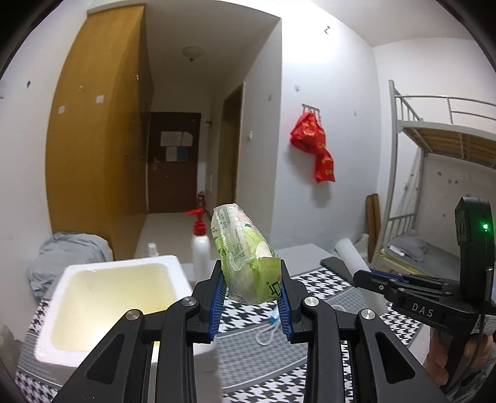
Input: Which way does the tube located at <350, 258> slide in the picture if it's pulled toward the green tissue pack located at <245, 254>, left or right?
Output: Left.
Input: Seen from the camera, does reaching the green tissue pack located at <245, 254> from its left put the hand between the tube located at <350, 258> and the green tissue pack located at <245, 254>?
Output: No.
